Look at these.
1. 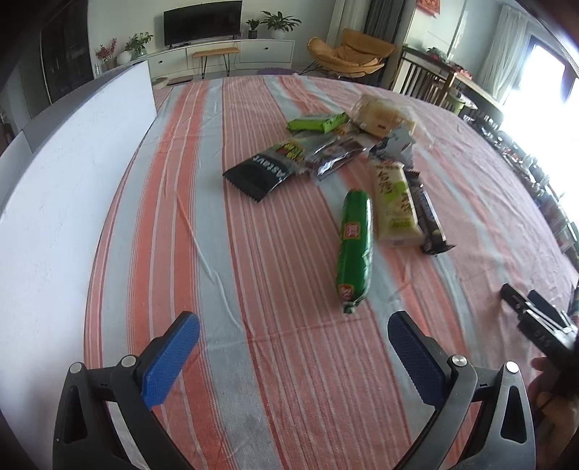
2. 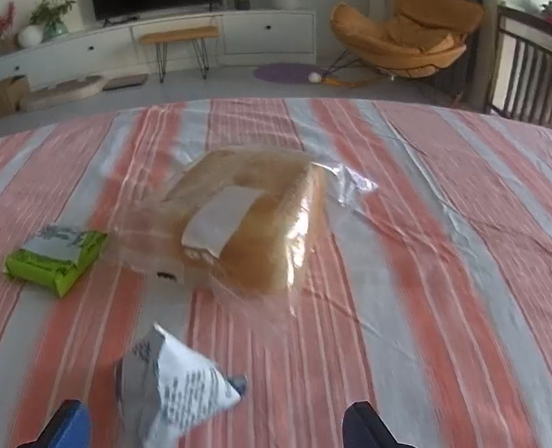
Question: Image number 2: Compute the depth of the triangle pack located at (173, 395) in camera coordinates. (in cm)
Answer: 11.8

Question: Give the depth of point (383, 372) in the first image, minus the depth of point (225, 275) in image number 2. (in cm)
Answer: -4.4

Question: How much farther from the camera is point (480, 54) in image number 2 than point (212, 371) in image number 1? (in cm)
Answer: 184.1

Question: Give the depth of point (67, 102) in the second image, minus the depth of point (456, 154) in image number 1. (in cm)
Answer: 180.5

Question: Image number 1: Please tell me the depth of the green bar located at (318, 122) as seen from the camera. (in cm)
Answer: 21.8

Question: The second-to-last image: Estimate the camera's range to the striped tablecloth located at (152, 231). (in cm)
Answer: 15.2

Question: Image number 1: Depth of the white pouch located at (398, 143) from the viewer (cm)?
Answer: 20.0

